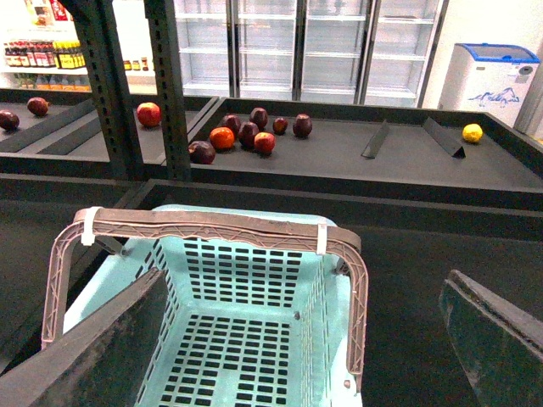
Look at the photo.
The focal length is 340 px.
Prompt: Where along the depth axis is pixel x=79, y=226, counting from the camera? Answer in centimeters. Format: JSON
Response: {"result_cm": 31.5}

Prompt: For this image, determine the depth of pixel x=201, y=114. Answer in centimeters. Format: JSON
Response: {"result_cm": 139.9}

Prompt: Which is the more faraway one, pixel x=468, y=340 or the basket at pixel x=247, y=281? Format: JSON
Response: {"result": "basket at pixel x=247, y=281"}

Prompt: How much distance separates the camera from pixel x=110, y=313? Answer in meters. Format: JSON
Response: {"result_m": 0.077}

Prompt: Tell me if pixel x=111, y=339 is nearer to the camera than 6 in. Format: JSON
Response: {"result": true}

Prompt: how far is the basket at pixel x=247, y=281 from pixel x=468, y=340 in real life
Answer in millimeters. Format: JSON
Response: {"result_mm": 507}

